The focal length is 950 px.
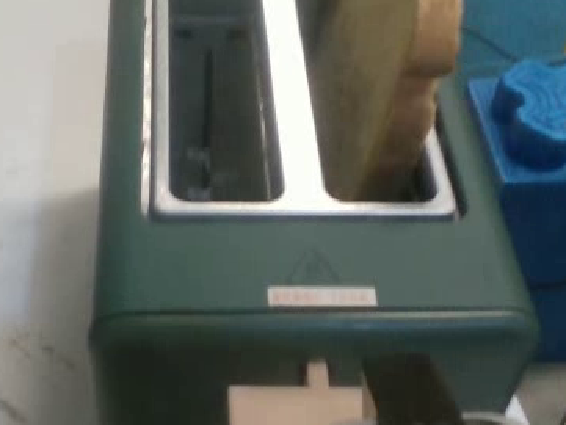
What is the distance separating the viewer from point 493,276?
0.270 metres

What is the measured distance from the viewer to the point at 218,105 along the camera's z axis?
41.4cm

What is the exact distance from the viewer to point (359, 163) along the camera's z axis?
0.318 m

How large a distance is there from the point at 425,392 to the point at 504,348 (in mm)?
107

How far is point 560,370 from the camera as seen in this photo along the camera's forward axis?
111.6 centimetres

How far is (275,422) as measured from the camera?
0.248 meters

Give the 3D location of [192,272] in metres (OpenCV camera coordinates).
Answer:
(-0.025, 0.016, 0.260)

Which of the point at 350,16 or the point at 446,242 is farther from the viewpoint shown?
the point at 350,16

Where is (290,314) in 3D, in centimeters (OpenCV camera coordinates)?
(0.2, 2.7, 25.4)

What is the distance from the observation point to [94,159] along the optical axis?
51.2cm

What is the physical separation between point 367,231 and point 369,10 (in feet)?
0.295

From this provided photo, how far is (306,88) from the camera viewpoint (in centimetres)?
32.0

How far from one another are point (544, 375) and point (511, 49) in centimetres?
41.9

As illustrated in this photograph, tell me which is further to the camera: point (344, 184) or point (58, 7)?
point (58, 7)

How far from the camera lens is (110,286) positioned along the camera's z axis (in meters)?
0.256

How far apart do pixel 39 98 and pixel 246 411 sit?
342 mm

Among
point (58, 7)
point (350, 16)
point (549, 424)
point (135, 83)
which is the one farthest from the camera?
point (549, 424)

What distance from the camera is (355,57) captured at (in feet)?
1.103

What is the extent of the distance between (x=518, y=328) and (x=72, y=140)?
323mm

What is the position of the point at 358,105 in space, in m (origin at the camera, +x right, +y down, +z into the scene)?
(0.025, -0.036, 0.326)

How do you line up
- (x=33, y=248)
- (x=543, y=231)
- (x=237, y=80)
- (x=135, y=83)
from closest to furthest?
(x=135, y=83)
(x=237, y=80)
(x=33, y=248)
(x=543, y=231)

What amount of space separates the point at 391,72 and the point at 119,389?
0.420 feet

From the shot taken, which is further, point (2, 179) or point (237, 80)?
point (2, 179)
